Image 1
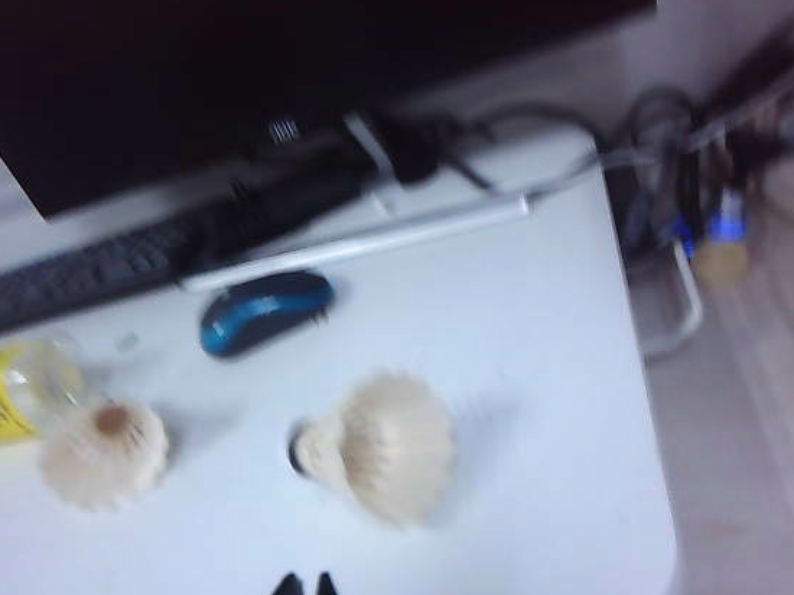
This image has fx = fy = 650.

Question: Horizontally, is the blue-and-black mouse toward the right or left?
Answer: Left.

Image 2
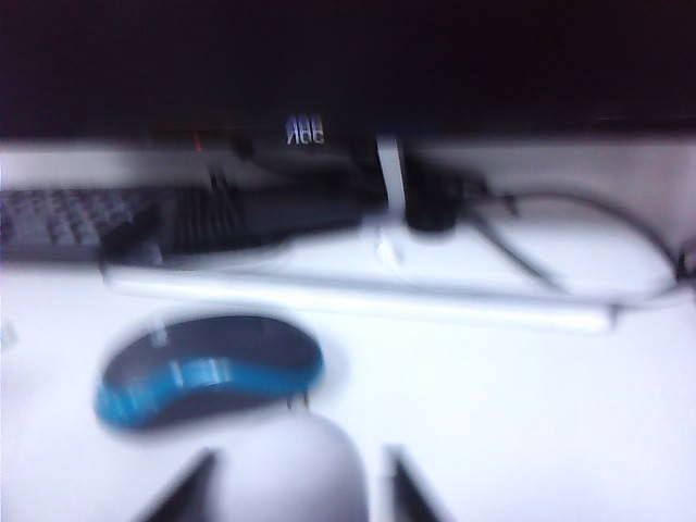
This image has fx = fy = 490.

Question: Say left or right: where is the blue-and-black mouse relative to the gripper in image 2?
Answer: Left.

